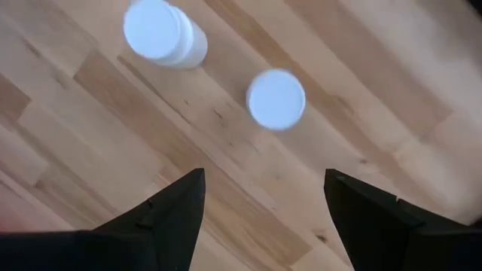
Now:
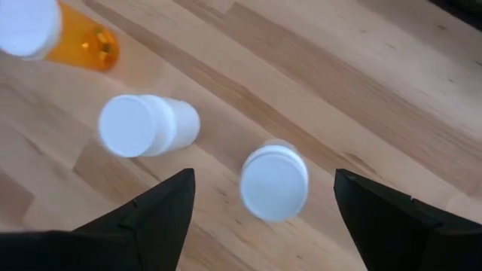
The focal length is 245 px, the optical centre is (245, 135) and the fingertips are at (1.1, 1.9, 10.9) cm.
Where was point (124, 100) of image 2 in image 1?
[152, 3]
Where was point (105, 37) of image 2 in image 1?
out of view
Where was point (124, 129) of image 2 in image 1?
[148, 31]
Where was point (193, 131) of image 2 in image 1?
[202, 52]
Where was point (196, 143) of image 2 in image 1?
[201, 66]
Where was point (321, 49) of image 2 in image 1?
out of view
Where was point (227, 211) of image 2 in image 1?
[221, 133]
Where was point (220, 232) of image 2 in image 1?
[215, 153]
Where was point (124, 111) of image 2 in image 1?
[151, 14]
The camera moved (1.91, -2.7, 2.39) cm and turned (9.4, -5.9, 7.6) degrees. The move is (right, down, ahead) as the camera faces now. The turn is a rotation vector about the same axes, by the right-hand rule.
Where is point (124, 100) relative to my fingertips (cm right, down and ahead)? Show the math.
Same point in image 1: (152, 3)
Lens distortion: small
With the camera's turn undone = (152, 3) rotated by (-9.4, 5.9, -7.6) degrees = (172, 65)
Shift in x = 172 − 124 = 48 px
Pixels from centre = 172 − 245 = -73 px
Depth = (focal length × move right − pixels from centre × move ahead) / shift = (245 × 1.91 − (-73) × 2.39) / 48 = (467.95 − (-174.47)) / 48 = 642.42 / 48 = 13.4 cm
Right of the camera = (x − centre x) × depth / focal length = (124 − 245) × 13.4 / 245 = -6.6 cm
Down from the camera = (y − centre y) × depth / focal length = (100 − 135) × 13.4 / 245 = -1.9 cm
From the fingertips = (right, down, depth) − fingertips = (-6.6, -1.9, 13.4) − (1.1, 1.9, 10.9) = (-7.7, -3.8, 2.5) cm
Is that point where the fingertips would close? no
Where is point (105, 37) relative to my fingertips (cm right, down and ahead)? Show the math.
Same point in image 1: out of view, so can't triangulate
Estimated depth ≈ 19.4 cm
Right of the camera ≈ -11.2 cm
Down from the camera ≈ -7.9 cm
From the fingertips = (right, down, depth) − fingertips = (-11.2, -7.9, 19.4) − (1.1, 1.9, 10.9) = (-12.3, -9.8, 8.5) cm
Is that point where the fingertips would close? no
